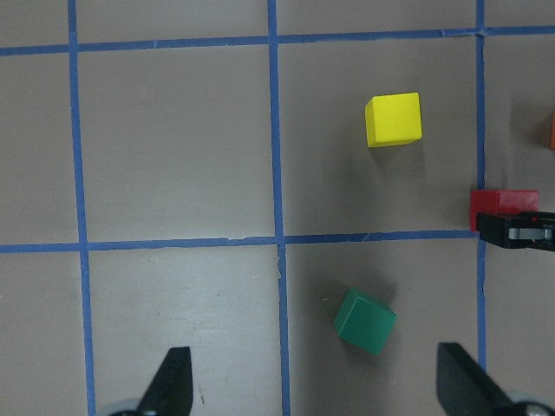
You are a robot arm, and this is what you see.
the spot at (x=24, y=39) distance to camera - 48.1 cm
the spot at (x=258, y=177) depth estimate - 48.4 cm
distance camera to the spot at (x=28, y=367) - 49.6 cm
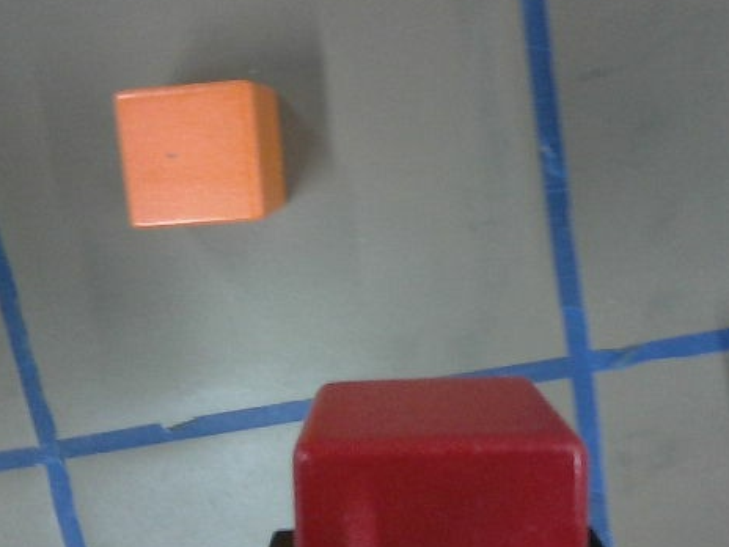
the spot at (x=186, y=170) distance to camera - 26.4 cm
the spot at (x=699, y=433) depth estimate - 32.0 cm
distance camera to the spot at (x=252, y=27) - 30.1 cm
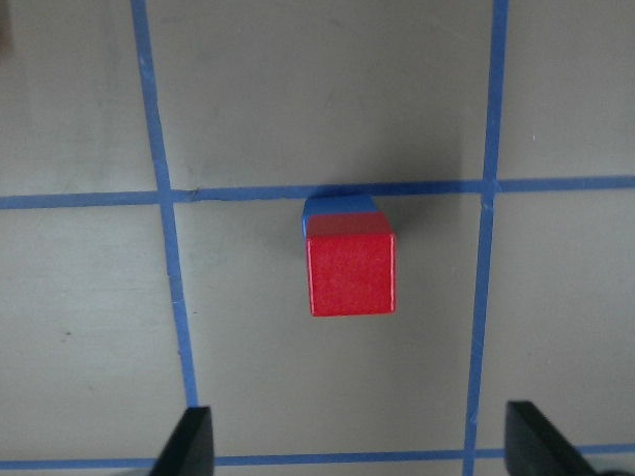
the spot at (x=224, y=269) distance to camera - 37.2 cm
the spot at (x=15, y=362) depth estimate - 39.7 cm
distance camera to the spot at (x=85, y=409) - 41.1 cm
